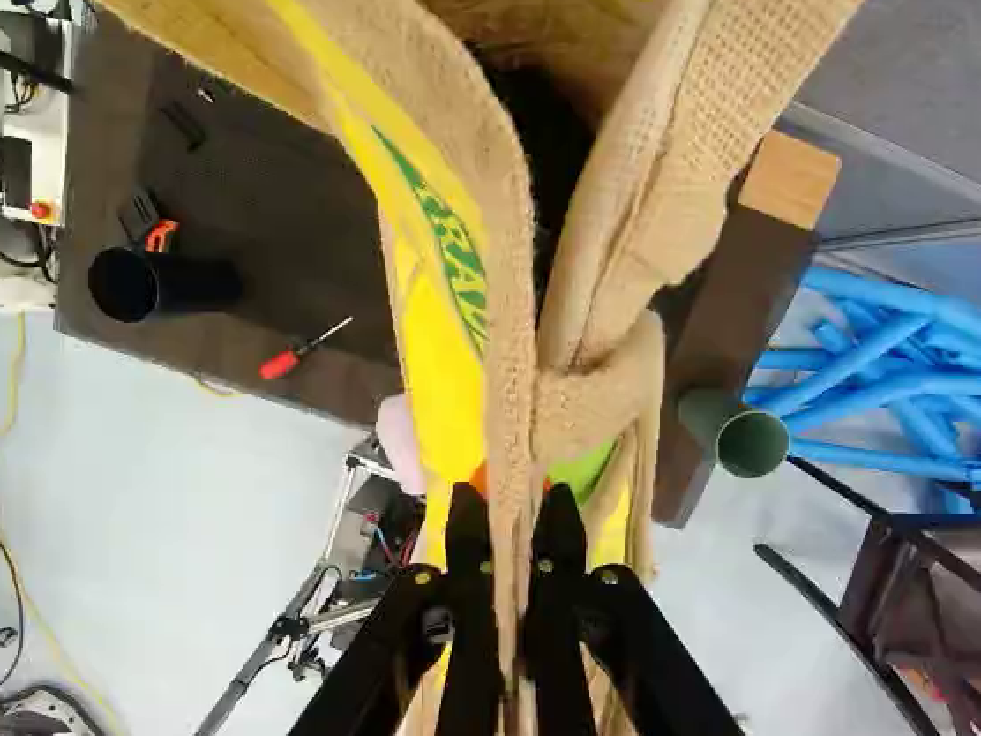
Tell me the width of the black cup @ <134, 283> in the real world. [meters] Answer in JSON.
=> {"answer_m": 0.069}
